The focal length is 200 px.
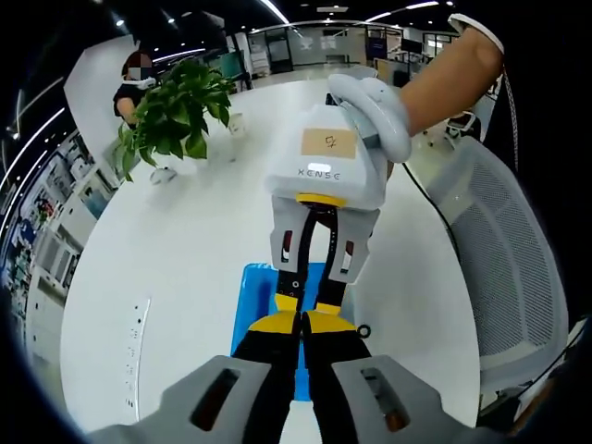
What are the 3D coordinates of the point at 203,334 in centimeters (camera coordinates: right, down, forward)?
(-14.8, 17.1, 23.8)

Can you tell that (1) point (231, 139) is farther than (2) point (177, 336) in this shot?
Yes

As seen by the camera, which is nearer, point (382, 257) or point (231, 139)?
point (382, 257)

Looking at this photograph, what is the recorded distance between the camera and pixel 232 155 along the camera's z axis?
553 mm

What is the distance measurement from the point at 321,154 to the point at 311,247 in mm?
242

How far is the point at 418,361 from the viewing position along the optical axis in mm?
176

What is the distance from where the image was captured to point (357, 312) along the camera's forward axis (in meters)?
0.240

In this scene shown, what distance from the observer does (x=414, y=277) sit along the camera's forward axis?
255 mm

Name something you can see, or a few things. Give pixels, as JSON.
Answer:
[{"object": "mesh office chair", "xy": [510, 240]}]

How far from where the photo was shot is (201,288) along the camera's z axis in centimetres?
29.0

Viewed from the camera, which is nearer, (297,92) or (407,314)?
(407,314)

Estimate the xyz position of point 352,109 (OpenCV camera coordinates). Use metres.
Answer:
(0.028, -0.061, 0.090)

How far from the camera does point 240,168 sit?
49.6 centimetres

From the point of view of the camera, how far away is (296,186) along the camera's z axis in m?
0.094

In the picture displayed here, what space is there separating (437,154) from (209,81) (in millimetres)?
2160

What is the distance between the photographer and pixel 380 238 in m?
0.309

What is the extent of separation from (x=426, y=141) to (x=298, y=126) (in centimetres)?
245.9

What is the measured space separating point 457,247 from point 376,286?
194mm
